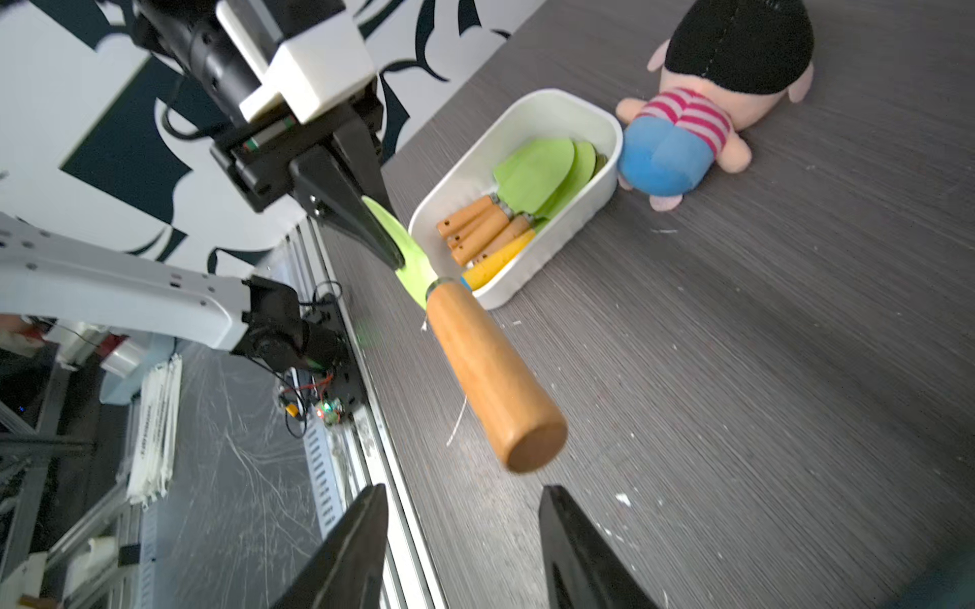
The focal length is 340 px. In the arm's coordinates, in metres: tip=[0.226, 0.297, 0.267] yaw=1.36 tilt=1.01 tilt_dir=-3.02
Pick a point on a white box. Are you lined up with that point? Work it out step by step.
White box: at (550, 112)
Where the gripper would land if lowered straight down: (606, 495)
Error right in the image ~ 0.007 m (as if seen from straight overhead; perspective puts the point's pixel left of the landing spot)
Error up in the image ~ 0.384 m
Image right, in the arm's axes = (cos(yaw), sin(yaw)) = (cos(1.36), sin(1.36)) = (0.209, 0.978)
Image up, in the arm's axes = (-sin(yaw), cos(yaw)) = (-0.978, 0.209)
Move = error right * image right + error up * image up = 0.007 * (0.209, 0.978) + 0.384 * (-0.978, 0.209) = (-0.374, 0.087) m
New position = tip + move = (0.226, 0.297) + (-0.374, 0.087) = (-0.148, 0.384) m
Length of the move = sqrt((-0.374)**2 + 0.087**2) = 0.384 m
Lined up (within 0.02 m)? 0.384 >= 0.02, so no
